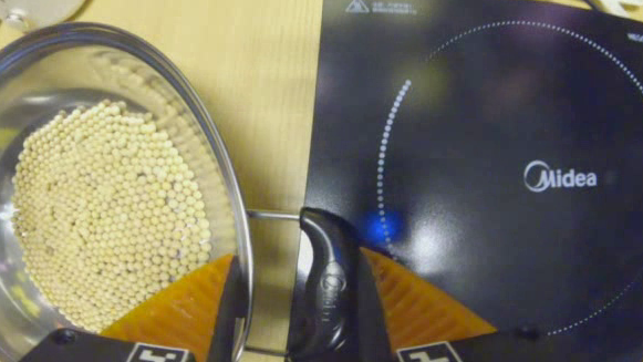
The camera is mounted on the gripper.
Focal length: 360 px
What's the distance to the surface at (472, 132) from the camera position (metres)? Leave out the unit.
0.173
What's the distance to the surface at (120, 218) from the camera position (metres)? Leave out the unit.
0.199
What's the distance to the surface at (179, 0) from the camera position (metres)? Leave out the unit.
0.262
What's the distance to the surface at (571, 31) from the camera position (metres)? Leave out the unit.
0.170
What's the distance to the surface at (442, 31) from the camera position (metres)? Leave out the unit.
0.183
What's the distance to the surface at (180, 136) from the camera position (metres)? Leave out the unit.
0.191
